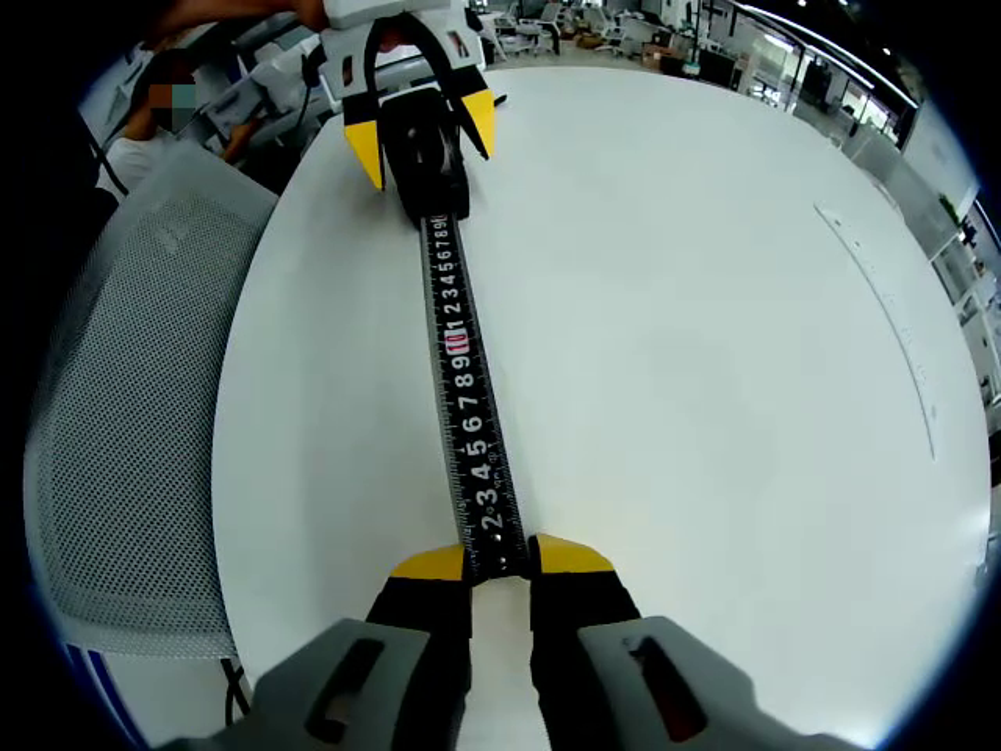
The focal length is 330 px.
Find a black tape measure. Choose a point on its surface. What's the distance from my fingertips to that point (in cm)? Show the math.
Where the fingertips would meet: pixel (516, 538), depth ≈ 12.5 cm
Black tape measure: pixel (480, 485), depth ≈ 12.2 cm
Ahead = object depth - fingertip depth = 12.2 - 12.5 = -0.3 cm
Right of the fingertips ≈ -1.4 cm
Down from the fingertips ≈ -2.4 cm
Straight-line distance = √(ahead² + right² + down²) = √((-0.3)² + (-1.4)² + (-2.4)²) = 2.8 cm
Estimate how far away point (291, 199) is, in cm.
24.9
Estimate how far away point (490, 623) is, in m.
0.113
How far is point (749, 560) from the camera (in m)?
0.109
